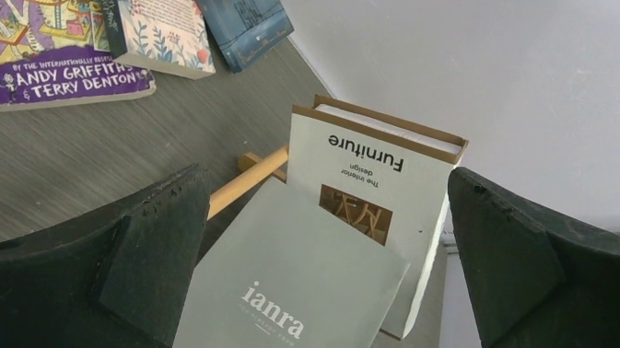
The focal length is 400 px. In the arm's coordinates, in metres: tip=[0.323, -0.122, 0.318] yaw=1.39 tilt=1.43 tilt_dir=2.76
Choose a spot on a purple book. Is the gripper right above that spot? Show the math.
Purple book: at (34, 17)
Spot straight below the gripper: (9, 250)
Gap right in the image: about -0.048 m, ignoring height (the point only appears right of the landing spot because of the viewpoint)
Gap up in the image: about 0.182 m
Image right, in the arm's axes = (cos(yaw), sin(yaw)) = (cos(1.39), sin(1.39)) = (0.180, 0.984)
Image up, in the arm's axes = (-sin(yaw), cos(yaw)) = (-0.984, 0.180)
Move = gap right * image right + gap up * image up = -0.048 * (0.180, 0.984) + 0.182 * (-0.984, 0.180) = (-0.188, -0.014) m
Goal = tip + move = (0.323, -0.122) + (-0.188, -0.014) = (0.135, -0.136) m
Length of the move = sqrt((-0.188)^2 + (-0.014)^2) = 0.189 m
Lined up (within 0.02 m)? 0.189 >= 0.02, so no
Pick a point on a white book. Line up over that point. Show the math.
White book: at (373, 161)
Spot straight below the gripper: (9, 250)
Gap right in the image: about 0.172 m
Gap up in the image: about 0.077 m
Image right, in the arm's axes = (cos(yaw), sin(yaw)) = (cos(1.39), sin(1.39)) = (0.180, 0.984)
Image up, in the arm's axes = (-sin(yaw), cos(yaw)) = (-0.984, 0.180)
Move = gap right * image right + gap up * image up = 0.172 * (0.180, 0.984) + 0.077 * (-0.984, 0.180) = (-0.045, 0.183) m
Goal = tip + move = (0.323, -0.122) + (-0.045, 0.183) = (0.278, 0.061) m
Length of the move = sqrt((-0.045)^2 + 0.183^2) = 0.188 m
Lined up already (within 0.02 m)? 0.188 >= 0.02, so no
